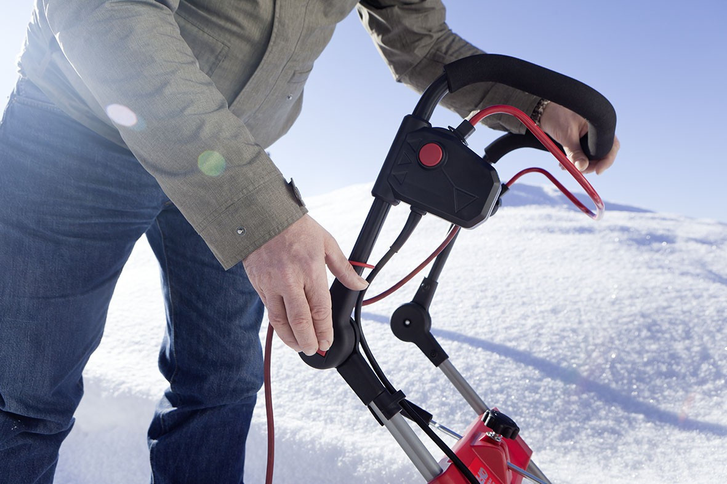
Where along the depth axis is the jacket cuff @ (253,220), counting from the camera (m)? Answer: 1.086m
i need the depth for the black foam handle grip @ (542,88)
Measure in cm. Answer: 119.2cm
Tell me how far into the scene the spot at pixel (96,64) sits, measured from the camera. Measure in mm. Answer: 1120mm
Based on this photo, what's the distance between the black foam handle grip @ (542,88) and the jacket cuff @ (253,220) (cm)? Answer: 46.2cm
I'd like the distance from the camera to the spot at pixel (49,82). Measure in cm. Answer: 132.8cm
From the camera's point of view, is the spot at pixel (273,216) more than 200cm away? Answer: no
